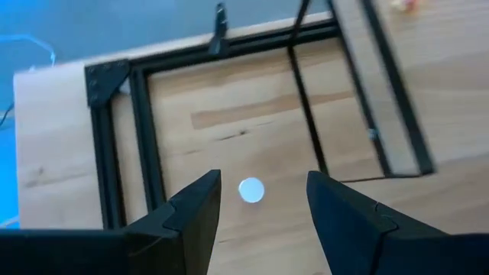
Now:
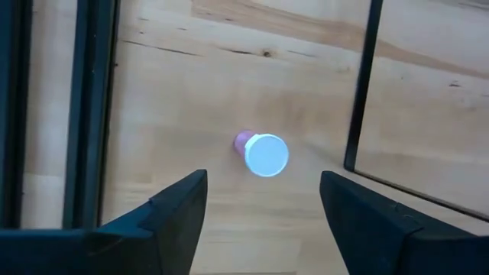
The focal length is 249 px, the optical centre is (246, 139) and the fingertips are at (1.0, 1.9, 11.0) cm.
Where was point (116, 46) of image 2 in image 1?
[160, 163]
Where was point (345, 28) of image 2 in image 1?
[285, 98]
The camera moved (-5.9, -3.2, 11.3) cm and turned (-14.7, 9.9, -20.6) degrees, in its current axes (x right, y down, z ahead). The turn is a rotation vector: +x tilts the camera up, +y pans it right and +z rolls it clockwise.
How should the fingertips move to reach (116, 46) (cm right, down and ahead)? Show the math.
In image 1: (160, 163)
Lens distortion: small
Without the rotation = (160, 163) rotated by (14.7, -9.9, 20.6) degrees = (115, 55)
Parallax in y = 55 - 46 = 9 px, too small to triangulate
Depth ≈ 18.2 cm
Right of the camera = (x - centre x) * depth / focal length = (116 - 246) * 18.2 / 249 = -9.5 cm
Down from the camera = (y - centre y) * depth / focal length = (46 - 139) * 18.2 / 249 = -6.8 cm
From the fingertips = (right, down, depth) - fingertips = (-9.5, -6.8, 18.2) - (1.0, 1.9, 11.0) = (-10.5, -8.7, 7.2) cm
Between the fingers? no
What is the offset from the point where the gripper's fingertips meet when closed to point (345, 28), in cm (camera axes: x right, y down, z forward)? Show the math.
In image 1: (285, 98)
Lens distortion: small
Without the rotation = (285, 98) rotated by (14.7, -9.9, 20.6) degrees = (268, 41)
Parallax in x = 268 - 345 = -77 px
Pixels from centre = 268 - 246 = 22 px
Depth = (focal length * move right - pixels from centre * move ahead) / parallax = (249 * (-5.9) - 22 * 11.3) / (-77) = (-1469.1 - 248.6) / (-77) = -1717.7 / (-77) = 22.3 cm
Right of the camera ≈ 9.0 cm
Down from the camera ≈ -10.1 cm
From the fingertips = (right, down, depth) - fingertips = (9.0, -10.1, 22.3) - (1.0, 1.9, 11.0) = (8.0, -12.0, 11.3) cm
Between the fingers? no
